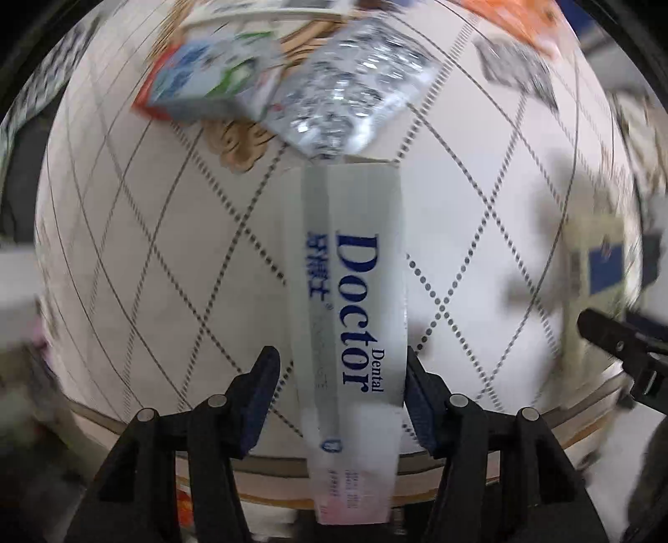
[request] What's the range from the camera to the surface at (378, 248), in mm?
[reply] The depth is 85 millimetres.
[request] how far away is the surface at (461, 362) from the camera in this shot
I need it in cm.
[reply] Somewhere near 19.3 centimetres.
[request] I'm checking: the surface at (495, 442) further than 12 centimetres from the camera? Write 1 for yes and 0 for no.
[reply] 0
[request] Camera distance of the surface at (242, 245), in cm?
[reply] 19.7 centimetres or so.
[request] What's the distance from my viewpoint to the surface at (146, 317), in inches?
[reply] The camera is 8.3 inches from the surface at (146, 317).
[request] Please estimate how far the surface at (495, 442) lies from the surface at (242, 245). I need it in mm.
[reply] The distance is about 205 millimetres.
